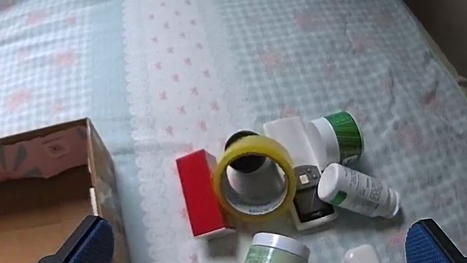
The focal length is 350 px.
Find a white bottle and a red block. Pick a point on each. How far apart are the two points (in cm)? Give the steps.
White bottle: pixel (357, 192), depth: about 40.6 cm
Red block: pixel (202, 194), depth: about 40.6 cm
Difference in the image plane: about 18.7 cm
Depth difference = 40.6 - 40.6 = 0.0 cm
Distance = sqrt(difference in the image plane^2 + depth difference^2) = sqrt(18.7^2 + 0.0^2) = 18.7 cm
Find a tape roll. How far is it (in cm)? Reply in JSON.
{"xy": [256, 185], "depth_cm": 45.6}
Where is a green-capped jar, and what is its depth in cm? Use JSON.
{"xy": [338, 135], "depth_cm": 43.4}
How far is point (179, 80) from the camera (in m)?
0.53
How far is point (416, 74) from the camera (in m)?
0.58
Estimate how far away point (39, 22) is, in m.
0.58
